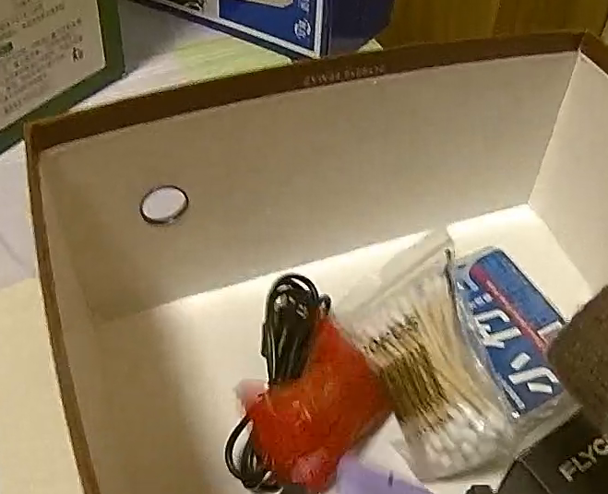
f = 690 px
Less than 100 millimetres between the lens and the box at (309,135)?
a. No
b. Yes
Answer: a
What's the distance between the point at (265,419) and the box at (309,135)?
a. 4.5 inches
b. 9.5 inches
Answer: a
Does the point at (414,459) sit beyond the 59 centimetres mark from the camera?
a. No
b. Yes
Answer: a
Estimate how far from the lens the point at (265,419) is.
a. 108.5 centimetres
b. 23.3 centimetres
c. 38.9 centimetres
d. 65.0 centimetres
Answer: b
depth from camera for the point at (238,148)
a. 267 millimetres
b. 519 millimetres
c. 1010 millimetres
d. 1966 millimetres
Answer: a
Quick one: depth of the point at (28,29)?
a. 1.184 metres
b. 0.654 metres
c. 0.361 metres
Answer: c
